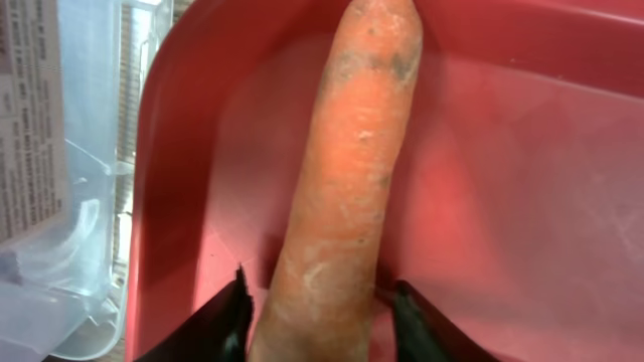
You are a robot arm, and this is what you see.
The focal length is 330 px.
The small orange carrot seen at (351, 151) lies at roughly 63 mm from the camera.
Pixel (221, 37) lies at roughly 73 mm from the camera.
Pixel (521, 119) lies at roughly 83 mm from the camera.
